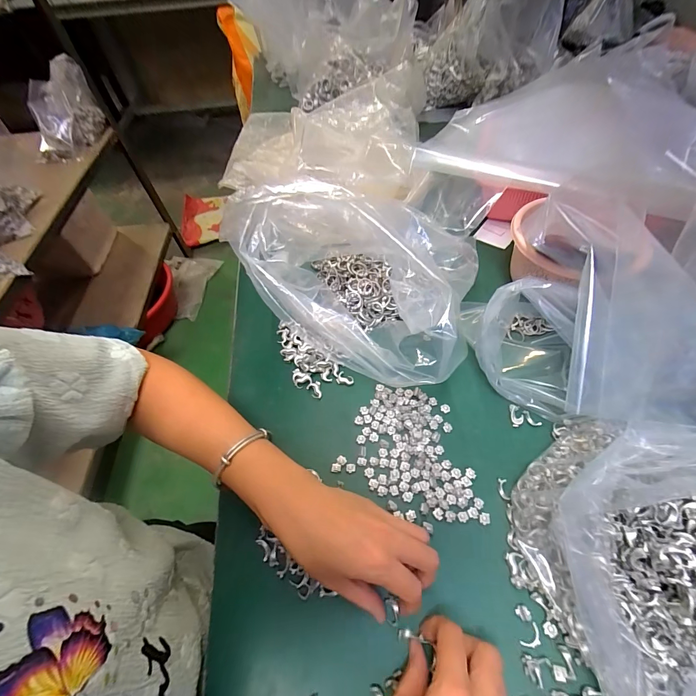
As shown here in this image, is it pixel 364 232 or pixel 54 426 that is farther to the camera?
pixel 364 232

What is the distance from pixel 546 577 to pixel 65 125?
5.051ft

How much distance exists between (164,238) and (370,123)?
1.100 meters

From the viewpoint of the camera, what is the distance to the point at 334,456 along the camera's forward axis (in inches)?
13.36

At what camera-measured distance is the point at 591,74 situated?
49.1 cm

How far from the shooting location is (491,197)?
0.472 meters

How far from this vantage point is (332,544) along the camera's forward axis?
0.240 m

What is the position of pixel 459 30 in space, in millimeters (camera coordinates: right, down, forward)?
(217, -615, 650)

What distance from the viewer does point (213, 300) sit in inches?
55.72

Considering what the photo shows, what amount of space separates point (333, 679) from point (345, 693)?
1.2 centimetres

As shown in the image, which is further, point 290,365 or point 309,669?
point 290,365

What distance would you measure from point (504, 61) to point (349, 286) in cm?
60.9

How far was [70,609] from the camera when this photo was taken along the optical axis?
15.9 centimetres

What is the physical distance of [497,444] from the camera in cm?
34.3

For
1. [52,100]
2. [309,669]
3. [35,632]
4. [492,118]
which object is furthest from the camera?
[52,100]

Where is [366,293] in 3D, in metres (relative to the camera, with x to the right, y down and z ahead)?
(0.024, -0.070, 0.434)

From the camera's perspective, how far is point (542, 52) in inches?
25.43

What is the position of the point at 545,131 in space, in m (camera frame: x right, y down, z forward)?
(0.282, -0.310, 0.479)

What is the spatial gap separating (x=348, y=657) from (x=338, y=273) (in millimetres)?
397

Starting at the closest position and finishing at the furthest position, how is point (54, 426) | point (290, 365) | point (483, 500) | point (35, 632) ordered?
point (35, 632), point (54, 426), point (483, 500), point (290, 365)

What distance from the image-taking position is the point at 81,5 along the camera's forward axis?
1.484 metres

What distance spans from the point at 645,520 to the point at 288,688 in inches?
11.20

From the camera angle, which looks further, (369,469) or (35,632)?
(369,469)
